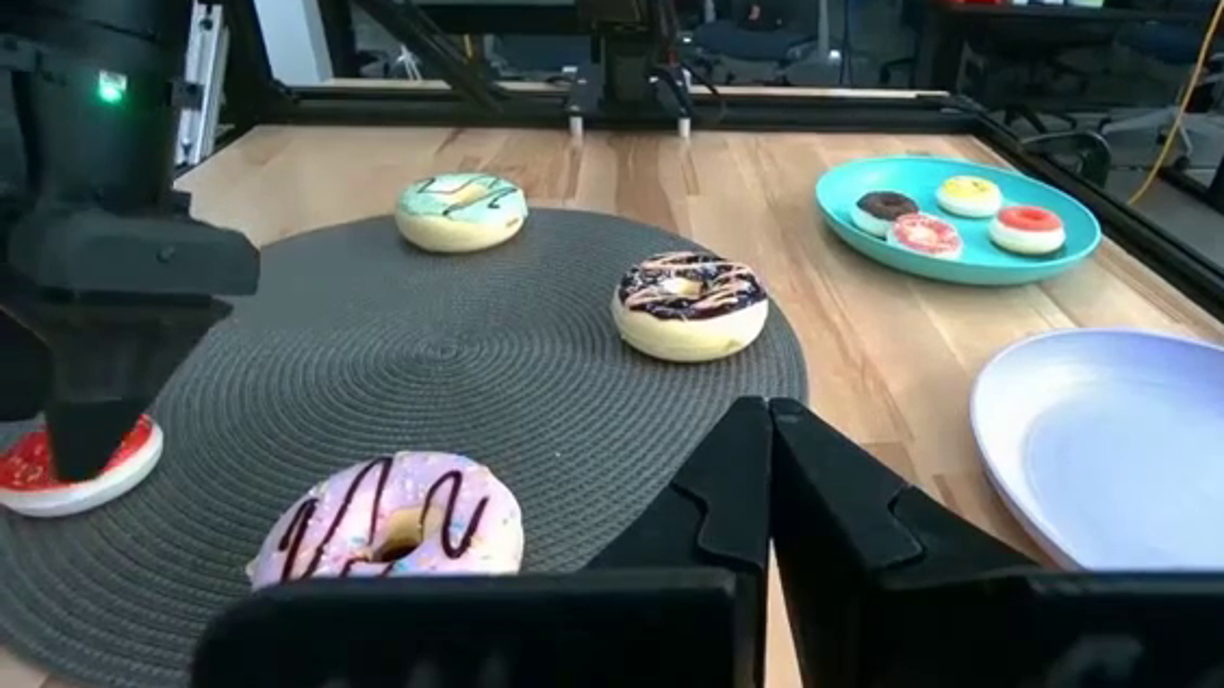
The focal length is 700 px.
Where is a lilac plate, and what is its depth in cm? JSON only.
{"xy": [1183, 461], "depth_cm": 32.2}
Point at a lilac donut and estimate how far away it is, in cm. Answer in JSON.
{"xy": [413, 515], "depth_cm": 24.1}
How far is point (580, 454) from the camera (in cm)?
31.2
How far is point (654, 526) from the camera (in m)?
0.065
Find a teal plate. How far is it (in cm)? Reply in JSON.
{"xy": [908, 174], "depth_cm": 59.7}
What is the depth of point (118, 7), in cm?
23.3
